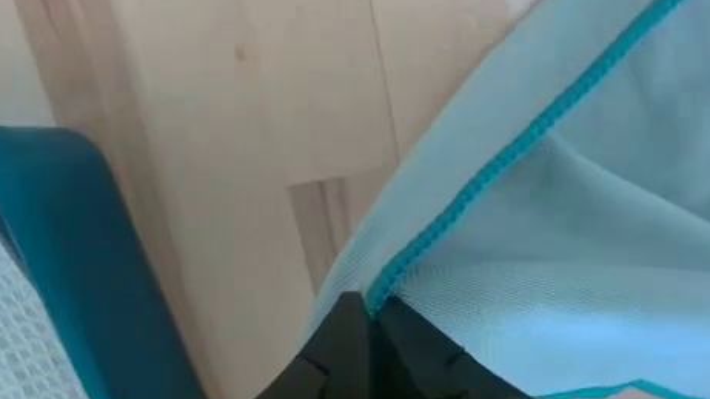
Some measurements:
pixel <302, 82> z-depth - 183 millimeters
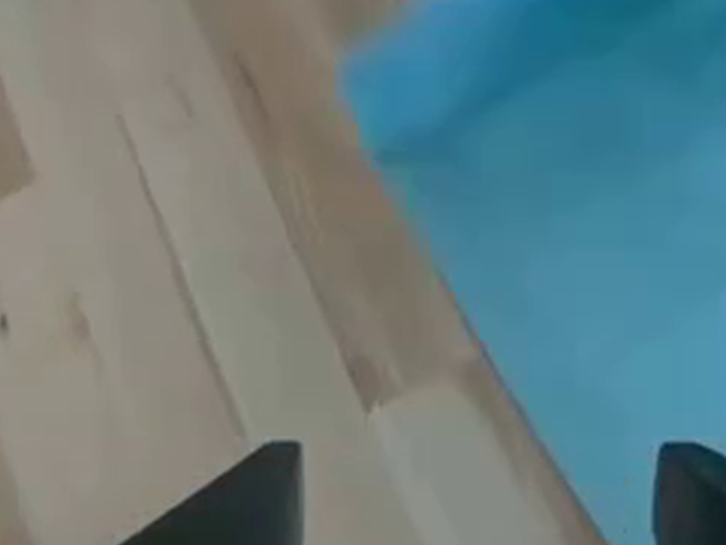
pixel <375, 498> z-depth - 335 millimeters
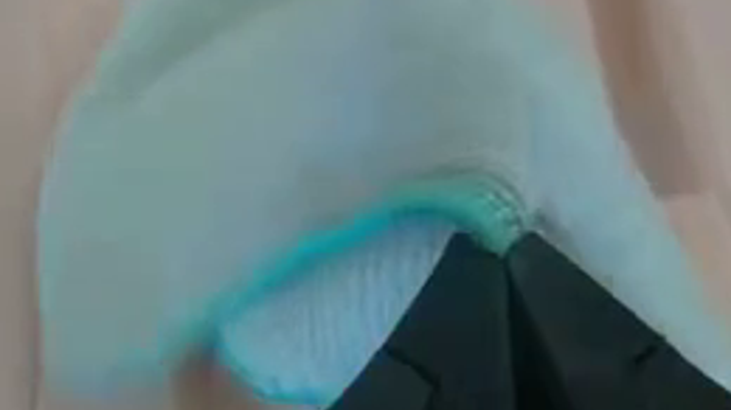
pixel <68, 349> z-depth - 305 millimeters
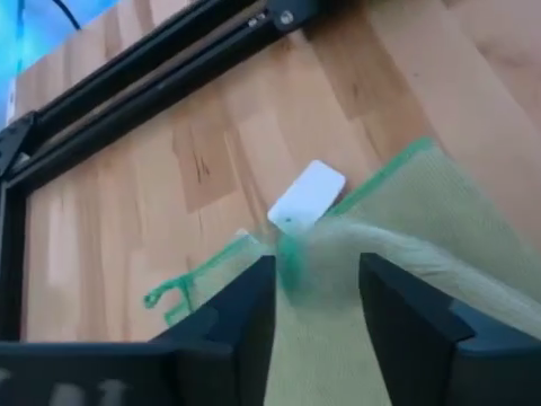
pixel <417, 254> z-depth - 186 millimeters
